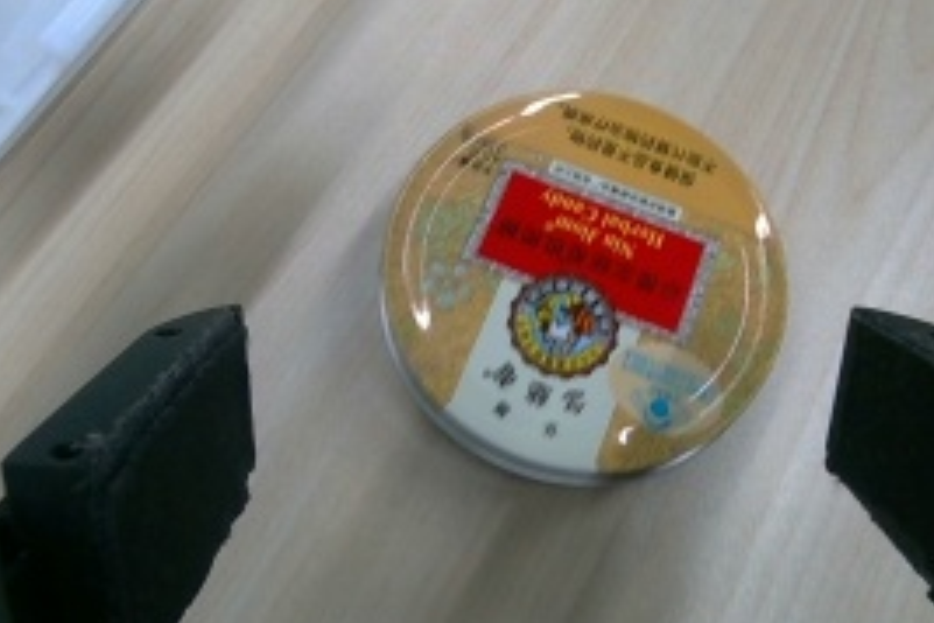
**What's the minimum gripper opening that fits around the round candy tin located at (585, 257)? Tell me briefly.**
Looks like 6.9 cm.

